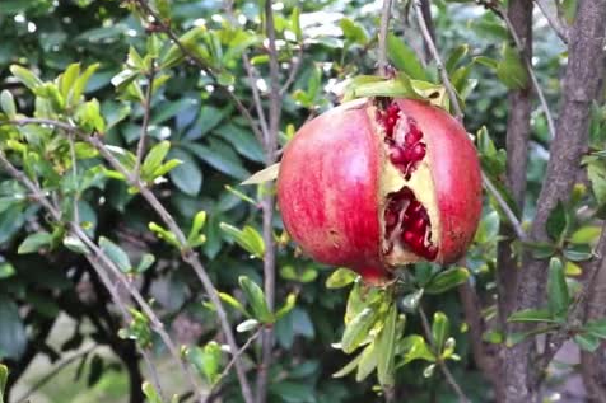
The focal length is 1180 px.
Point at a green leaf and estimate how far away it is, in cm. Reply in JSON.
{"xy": [387, 347], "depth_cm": 56.4}
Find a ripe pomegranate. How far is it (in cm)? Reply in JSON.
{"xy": [380, 187], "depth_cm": 47.1}
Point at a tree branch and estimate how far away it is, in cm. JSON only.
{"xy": [192, 56], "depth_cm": 66.1}
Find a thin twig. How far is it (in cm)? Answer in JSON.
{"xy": [96, 254], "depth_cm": 72.2}
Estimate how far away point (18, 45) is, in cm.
91.3
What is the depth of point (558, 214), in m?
0.576
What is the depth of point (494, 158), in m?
0.596
